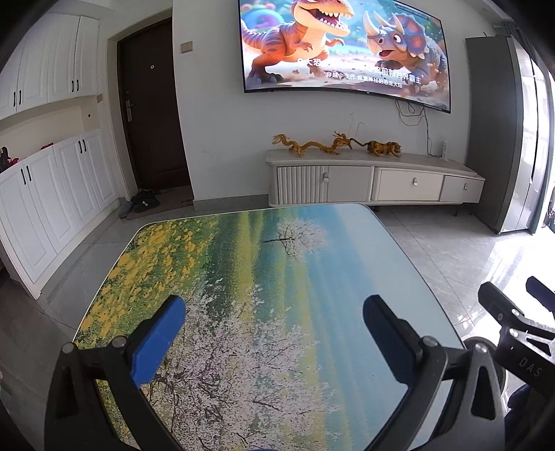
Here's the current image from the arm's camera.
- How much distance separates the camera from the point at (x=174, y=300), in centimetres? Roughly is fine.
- About 10 centimetres.
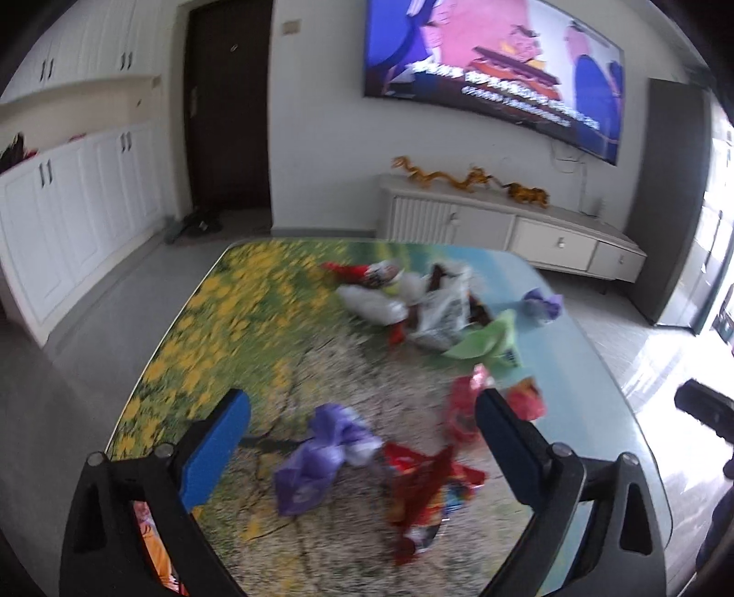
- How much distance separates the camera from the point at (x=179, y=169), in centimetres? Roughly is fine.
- About 168 centimetres.
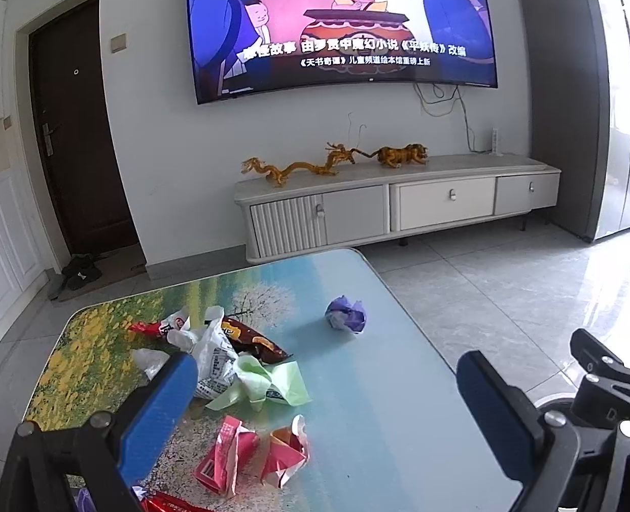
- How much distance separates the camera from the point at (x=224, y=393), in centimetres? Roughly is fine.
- About 26 centimetres.
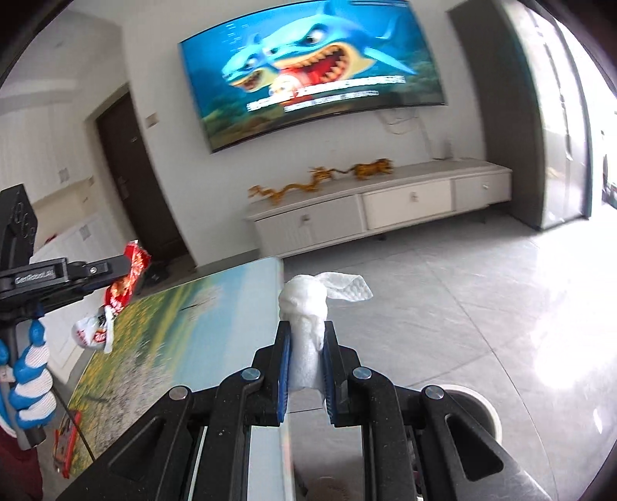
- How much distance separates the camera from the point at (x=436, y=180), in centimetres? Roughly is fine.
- About 115 centimetres.
